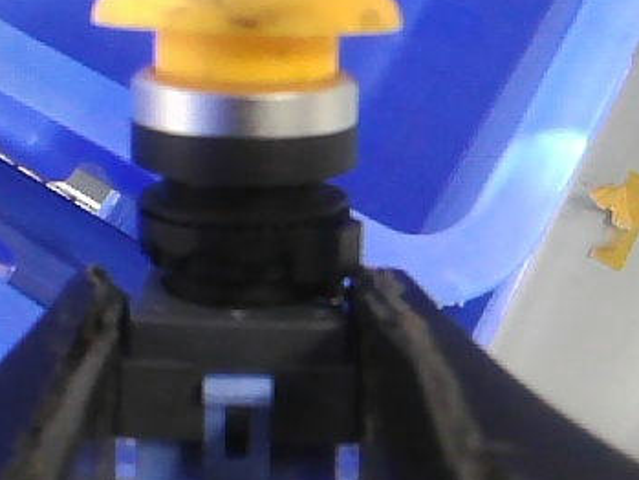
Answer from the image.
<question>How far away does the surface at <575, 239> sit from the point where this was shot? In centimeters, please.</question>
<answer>The depth is 114.1 cm.</answer>
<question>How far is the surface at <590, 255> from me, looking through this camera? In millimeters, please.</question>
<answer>The camera is 1134 mm from the surface at <590, 255>.</answer>
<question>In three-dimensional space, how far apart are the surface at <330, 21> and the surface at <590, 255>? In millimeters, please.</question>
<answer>They're about 1080 mm apart.</answer>
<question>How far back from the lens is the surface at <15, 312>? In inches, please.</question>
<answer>That's 7.7 in.</answer>
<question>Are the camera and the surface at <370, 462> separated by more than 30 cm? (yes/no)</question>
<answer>No.</answer>
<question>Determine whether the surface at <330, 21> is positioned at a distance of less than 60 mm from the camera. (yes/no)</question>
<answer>No.</answer>
